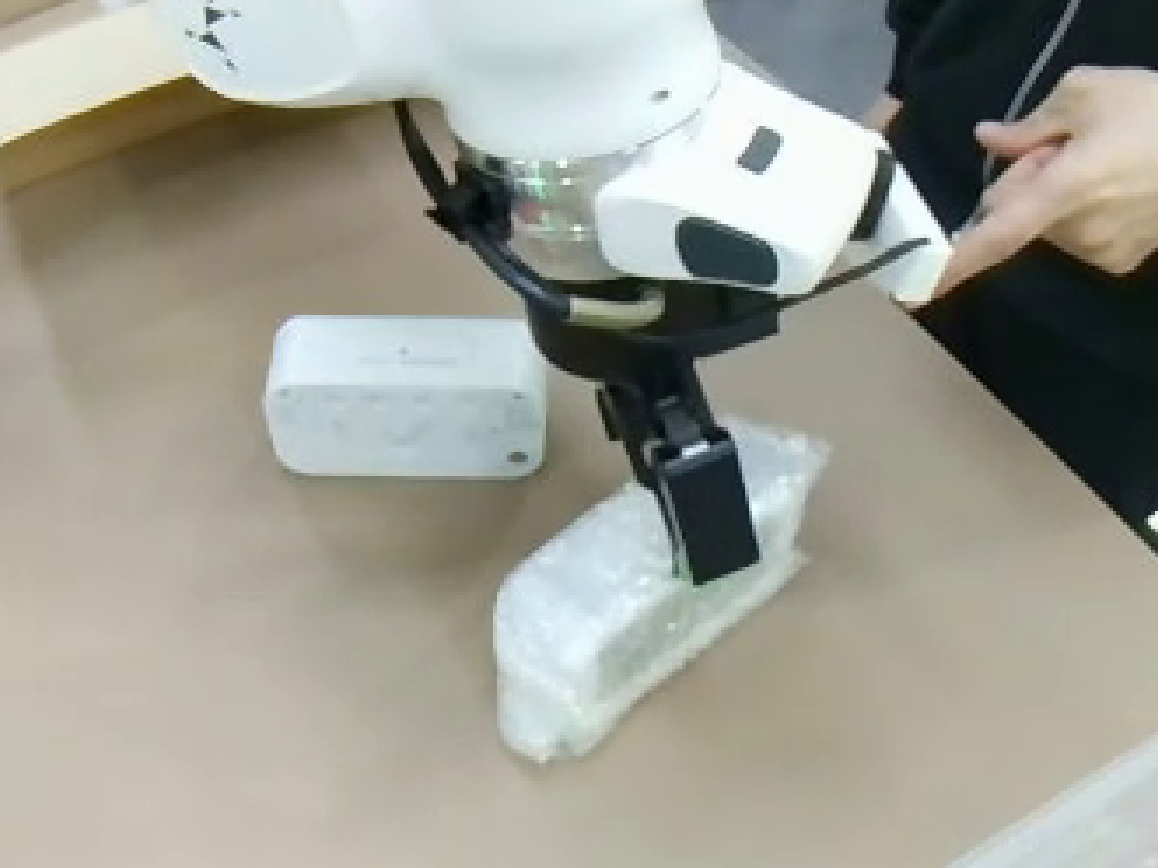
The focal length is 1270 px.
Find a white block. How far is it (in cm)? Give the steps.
Location: (376, 397)
Edges: (267, 395), (543, 400)
Size in the image = √((543 - 267)² + (400 - 395)²) = 276 px
Physical size ≈ 13.3 cm
Depth = focal length · physical size / size in the image = 1270 · 13.3 / 276 = 61.2 cm
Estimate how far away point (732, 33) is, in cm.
260.0
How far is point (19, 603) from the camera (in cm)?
55.8
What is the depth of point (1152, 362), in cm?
78.7
